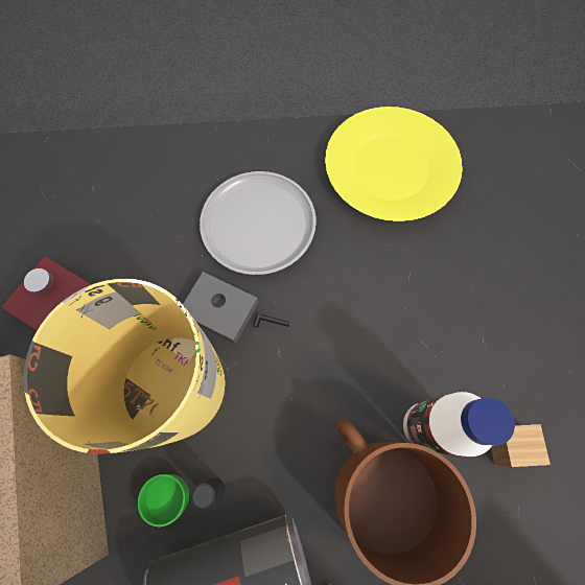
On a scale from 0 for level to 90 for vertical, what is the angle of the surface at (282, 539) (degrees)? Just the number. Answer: 40
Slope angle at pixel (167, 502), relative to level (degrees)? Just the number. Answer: 0
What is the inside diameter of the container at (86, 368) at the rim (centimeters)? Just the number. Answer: 11.2
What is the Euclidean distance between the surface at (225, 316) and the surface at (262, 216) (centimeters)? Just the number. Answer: 12.8
